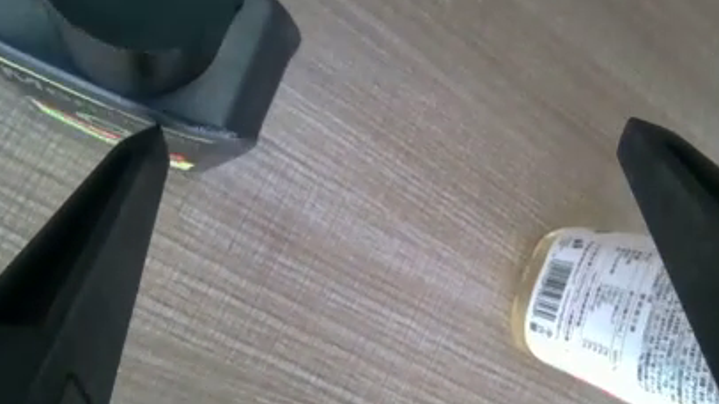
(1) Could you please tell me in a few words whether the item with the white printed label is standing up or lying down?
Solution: Lying on its side
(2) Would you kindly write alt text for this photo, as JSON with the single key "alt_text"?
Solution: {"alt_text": "A dark object with coloured stripes and a white-labelled container on a wood-grain surface, seen between two black gripper fingers."}
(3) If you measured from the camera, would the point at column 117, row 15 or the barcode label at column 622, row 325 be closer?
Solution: The point at column 117, row 15, it seems.
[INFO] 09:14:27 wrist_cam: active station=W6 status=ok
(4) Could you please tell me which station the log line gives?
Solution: The station given in the log line is W6.
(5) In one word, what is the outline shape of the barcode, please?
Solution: Rectangular
